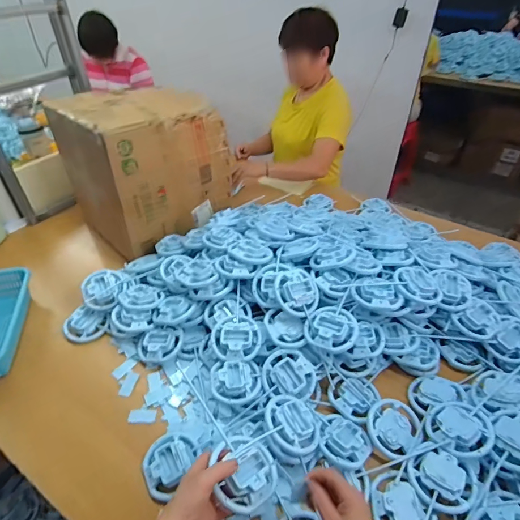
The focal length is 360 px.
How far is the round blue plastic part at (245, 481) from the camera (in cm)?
53.4
